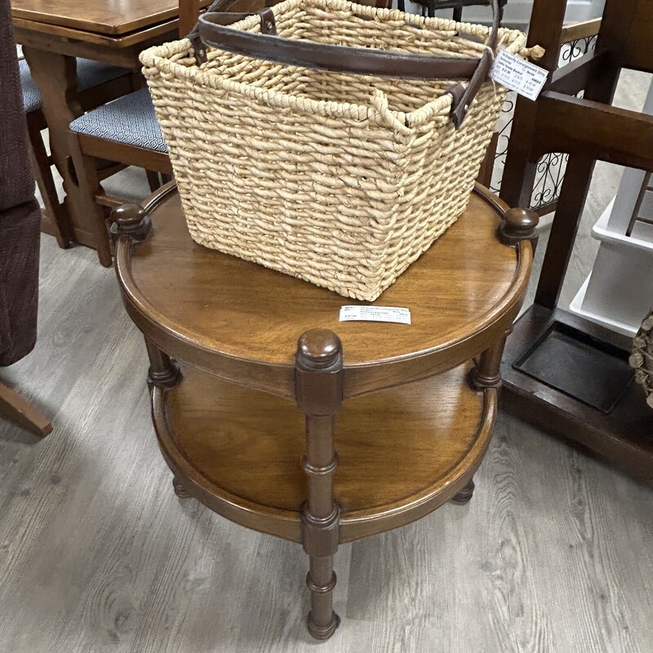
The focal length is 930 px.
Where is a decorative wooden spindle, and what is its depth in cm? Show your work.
Pixel: (320, 468)
Opposite edges: (317, 329), (322, 637)
Span in the image = sqrt((322 - 317)^2 + (637 - 329)^2) = 308 px
True span: about 40.4 cm
Depth = focal length * true span / span in the image = 930 * 40.4 / 308 = 122.0 cm
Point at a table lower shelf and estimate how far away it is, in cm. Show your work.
Pixel: (368, 447)
Opposite edges: (162, 450), (486, 447)
Span in the image = sqrt((486 - 162)^2 + (450 - 447)^2) = 324 px
True span: about 49.8 cm
Depth = focal length * true span / span in the image = 930 * 49.8 / 324 = 142.9 cm
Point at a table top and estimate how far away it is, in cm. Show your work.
Pixel: (286, 306)
Opposite edges: (126, 303), (518, 306)
Span in the image = sqrt((518 - 126)^2 + (306 - 303)^2) = 392 px
True span: about 52.3 cm
Depth = focal length * true span / span in the image = 930 * 52.3 / 392 = 124.1 cm
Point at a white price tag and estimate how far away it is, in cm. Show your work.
Pixel: (375, 314)
Opposite edges: (340, 313), (410, 315)
Span in the image = sqrt((410 - 340)^2 + (315 - 313)^2) = 70 px
True span: about 9.1 cm
Depth = focal length * true span / span in the image = 930 * 9.1 / 70 = 120.9 cm
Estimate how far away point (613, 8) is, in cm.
152.2
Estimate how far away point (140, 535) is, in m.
1.67
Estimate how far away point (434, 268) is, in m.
1.31
